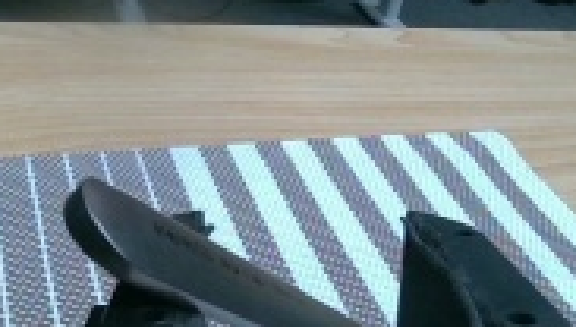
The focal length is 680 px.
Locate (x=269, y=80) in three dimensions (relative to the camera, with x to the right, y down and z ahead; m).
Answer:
(-0.009, -0.037, 0.311)

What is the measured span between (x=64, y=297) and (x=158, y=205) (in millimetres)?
50

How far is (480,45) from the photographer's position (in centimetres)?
39.1

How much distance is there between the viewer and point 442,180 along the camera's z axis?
0.906ft

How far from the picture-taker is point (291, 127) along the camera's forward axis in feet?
0.932

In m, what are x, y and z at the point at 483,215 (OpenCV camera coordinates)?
(0.073, 0.020, 0.263)

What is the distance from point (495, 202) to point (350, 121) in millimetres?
68

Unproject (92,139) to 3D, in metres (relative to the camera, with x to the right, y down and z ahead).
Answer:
(-0.072, -0.008, 0.248)

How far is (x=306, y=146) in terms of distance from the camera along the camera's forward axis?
0.275 m

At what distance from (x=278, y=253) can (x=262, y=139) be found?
0.064 m

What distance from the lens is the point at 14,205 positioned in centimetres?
21.1

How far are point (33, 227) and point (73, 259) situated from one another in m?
0.018

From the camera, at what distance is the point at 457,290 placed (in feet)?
0.277

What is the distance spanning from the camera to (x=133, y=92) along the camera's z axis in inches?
10.99

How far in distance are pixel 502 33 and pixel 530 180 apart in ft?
0.487

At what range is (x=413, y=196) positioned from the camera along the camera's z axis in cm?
26.3

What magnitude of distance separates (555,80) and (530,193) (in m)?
0.119

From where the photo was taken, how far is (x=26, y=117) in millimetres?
250
